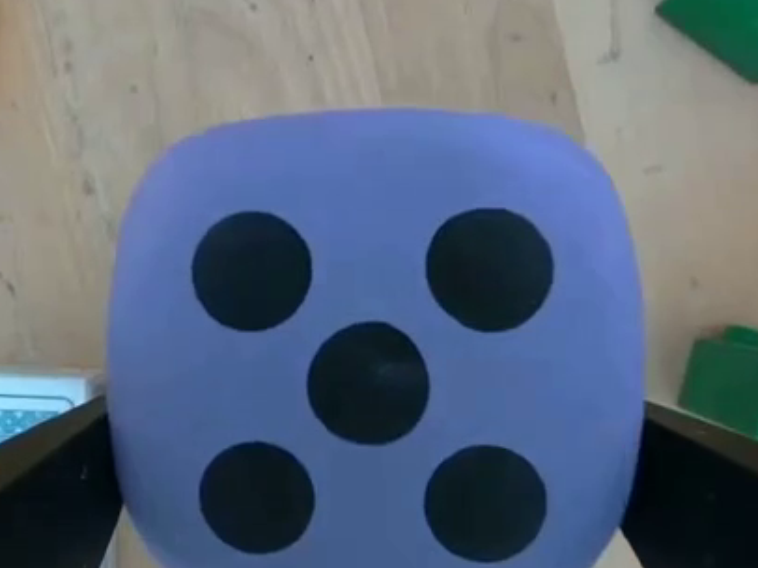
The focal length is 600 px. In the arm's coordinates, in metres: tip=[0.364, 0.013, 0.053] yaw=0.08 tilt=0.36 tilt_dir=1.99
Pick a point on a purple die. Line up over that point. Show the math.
Purple die: at (378, 340)
Where the gripper would land: (357, 413)
Error right in the picture ≈ 0.003 m
Error up in the picture ≈ 0.015 m
Picture right, in the arm's axes = (cos(yaw), sin(yaw)) = (cos(0.08), sin(0.08)) = (0.997, 0.080)
Picture up, in the arm's axes = (-sin(yaw), cos(yaw)) = (-0.080, 0.997)
Move = error right * picture right + error up * picture up = 0.003 * (0.997, 0.080) + 0.015 * (-0.080, 0.997) = (0.002, 0.015) m
Goal = tip + move = (0.364, 0.013) + (0.002, 0.015) = (0.366, 0.028) m
Length of the move = sqrt(0.002^2 + 0.015^2) = 0.015 m
Lined up before the move (within 0.02 m)? 0.015 < 0.02, so yes
